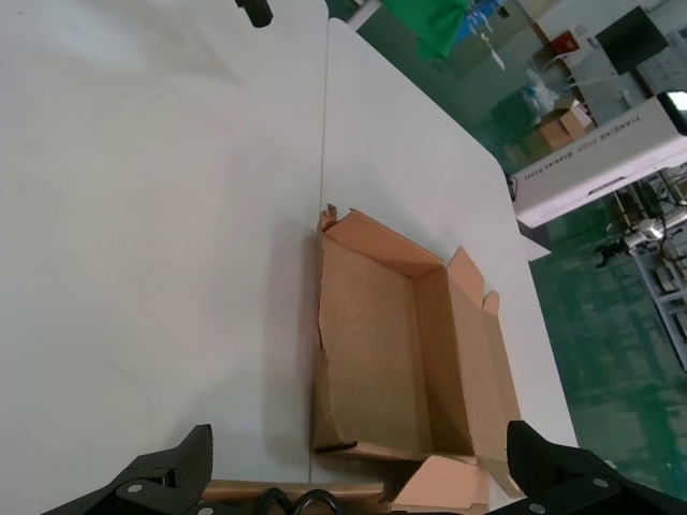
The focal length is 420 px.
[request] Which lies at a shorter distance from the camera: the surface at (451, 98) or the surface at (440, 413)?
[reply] The surface at (440, 413).
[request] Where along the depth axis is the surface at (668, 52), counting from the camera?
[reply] ~15.7 ft.
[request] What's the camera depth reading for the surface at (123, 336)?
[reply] ~1.0 ft.
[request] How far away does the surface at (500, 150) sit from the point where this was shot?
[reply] ~11.3 ft.
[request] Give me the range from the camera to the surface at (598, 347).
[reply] ~10.1 ft.
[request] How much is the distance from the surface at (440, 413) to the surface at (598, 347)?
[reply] ~10.5 ft.
